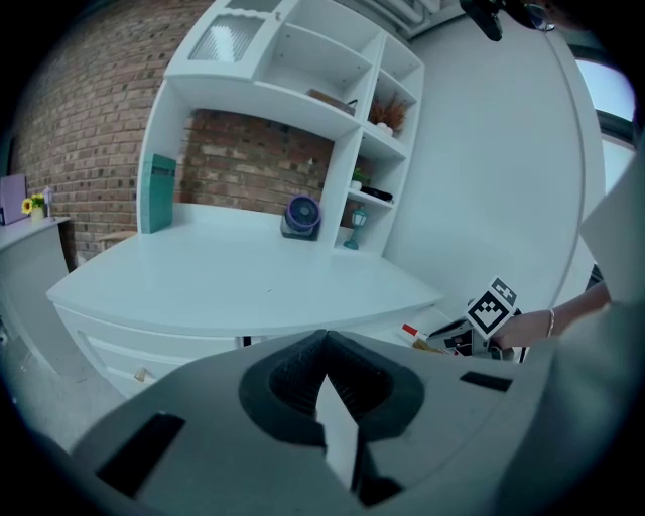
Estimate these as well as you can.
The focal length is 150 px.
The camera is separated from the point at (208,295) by 21 centimeters.
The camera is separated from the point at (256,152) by 61 centimeters.
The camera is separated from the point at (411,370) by 5 centimeters.
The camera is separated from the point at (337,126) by 51 centimeters.
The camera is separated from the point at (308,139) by 68 centimeters.
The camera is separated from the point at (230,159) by 57 centimeters.
